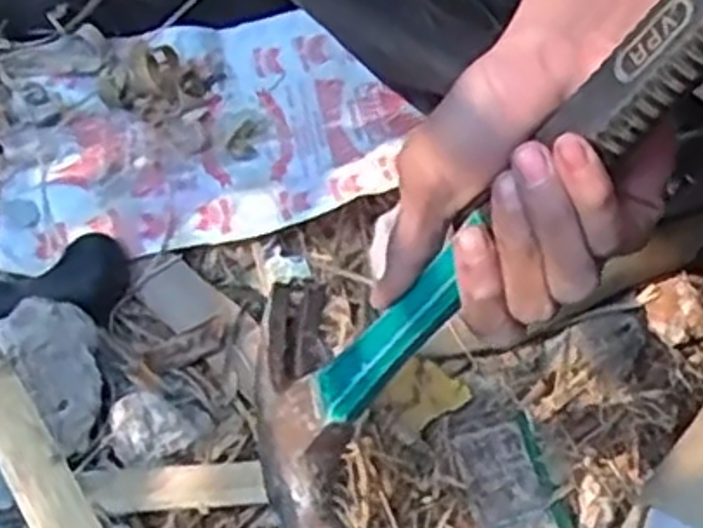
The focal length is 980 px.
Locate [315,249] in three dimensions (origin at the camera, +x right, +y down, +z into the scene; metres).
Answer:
(-0.022, -0.009, 0.612)

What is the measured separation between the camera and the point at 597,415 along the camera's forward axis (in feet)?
1.737

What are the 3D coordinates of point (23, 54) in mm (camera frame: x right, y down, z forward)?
(-227, -145, 692)

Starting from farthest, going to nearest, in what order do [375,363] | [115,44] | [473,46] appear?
[115,44], [473,46], [375,363]

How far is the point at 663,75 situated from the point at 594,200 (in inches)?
1.79

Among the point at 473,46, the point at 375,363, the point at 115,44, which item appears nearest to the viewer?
the point at 375,363

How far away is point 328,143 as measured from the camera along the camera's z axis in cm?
65.4

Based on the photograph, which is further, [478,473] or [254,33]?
[254,33]

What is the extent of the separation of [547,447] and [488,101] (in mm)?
251

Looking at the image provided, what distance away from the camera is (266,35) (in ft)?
2.342

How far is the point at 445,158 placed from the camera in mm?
347

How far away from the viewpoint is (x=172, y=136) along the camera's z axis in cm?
67.2

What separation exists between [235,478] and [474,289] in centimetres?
20.4

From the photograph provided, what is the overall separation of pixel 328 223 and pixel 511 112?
284mm

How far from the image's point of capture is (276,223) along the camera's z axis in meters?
0.597

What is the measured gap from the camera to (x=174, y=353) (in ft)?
1.810

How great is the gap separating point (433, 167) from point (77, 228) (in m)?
0.309

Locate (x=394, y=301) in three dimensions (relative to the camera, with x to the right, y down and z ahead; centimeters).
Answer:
(1.7, 1.5, 39.2)

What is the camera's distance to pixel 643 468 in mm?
518

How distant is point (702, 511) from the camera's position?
444 millimetres

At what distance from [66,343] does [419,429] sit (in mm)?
186

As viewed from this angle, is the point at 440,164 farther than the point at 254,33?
No
